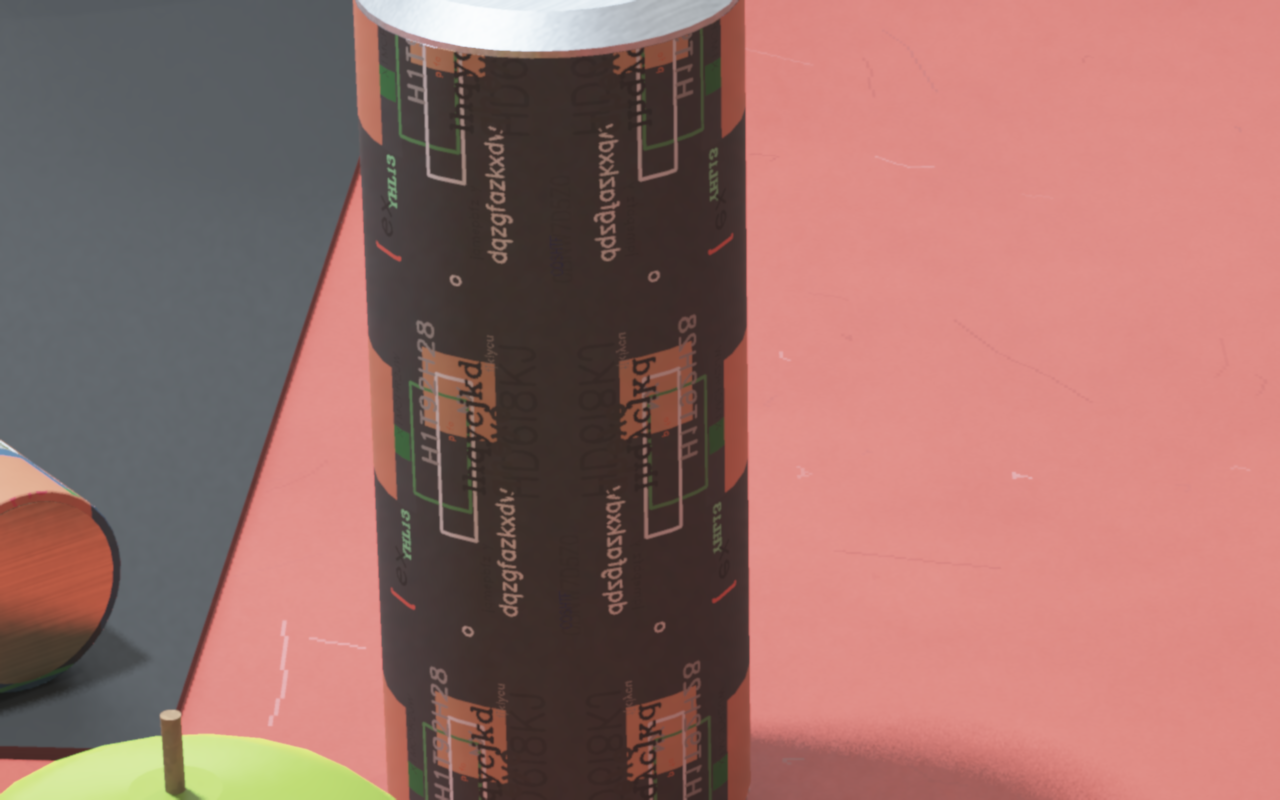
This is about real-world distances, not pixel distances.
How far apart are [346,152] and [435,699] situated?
10.37 inches

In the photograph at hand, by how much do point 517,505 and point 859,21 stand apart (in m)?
0.35

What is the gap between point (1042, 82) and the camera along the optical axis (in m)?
0.99

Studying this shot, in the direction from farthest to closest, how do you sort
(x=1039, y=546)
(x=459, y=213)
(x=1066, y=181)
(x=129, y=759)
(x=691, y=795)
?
(x=1066, y=181) → (x=1039, y=546) → (x=691, y=795) → (x=459, y=213) → (x=129, y=759)

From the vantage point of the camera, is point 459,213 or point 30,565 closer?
point 459,213

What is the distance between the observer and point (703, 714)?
2.348ft

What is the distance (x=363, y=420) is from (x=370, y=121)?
0.596ft

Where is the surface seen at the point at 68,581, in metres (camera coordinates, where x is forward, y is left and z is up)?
(0.769, 0.087, -0.028)

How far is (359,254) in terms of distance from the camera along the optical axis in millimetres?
922

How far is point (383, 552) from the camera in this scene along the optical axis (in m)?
0.71

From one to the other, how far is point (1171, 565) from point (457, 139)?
0.609 feet

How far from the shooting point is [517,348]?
682 millimetres

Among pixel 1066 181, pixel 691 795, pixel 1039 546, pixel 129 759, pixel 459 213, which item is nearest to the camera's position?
pixel 129 759

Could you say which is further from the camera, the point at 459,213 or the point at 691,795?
the point at 691,795

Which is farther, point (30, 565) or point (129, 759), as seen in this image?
point (30, 565)

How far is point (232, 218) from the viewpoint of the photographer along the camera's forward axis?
0.93 m

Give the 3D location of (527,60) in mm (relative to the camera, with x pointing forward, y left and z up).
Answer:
(663, 15, 44)

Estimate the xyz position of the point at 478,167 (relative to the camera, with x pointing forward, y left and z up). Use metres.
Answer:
(0.671, 0.021, 0.031)

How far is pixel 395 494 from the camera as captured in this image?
70.5cm

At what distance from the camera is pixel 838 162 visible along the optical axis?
0.96 meters

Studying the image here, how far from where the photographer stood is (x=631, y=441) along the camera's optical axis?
689 millimetres

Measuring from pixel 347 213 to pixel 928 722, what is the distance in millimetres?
217

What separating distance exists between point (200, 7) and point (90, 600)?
0.28 metres
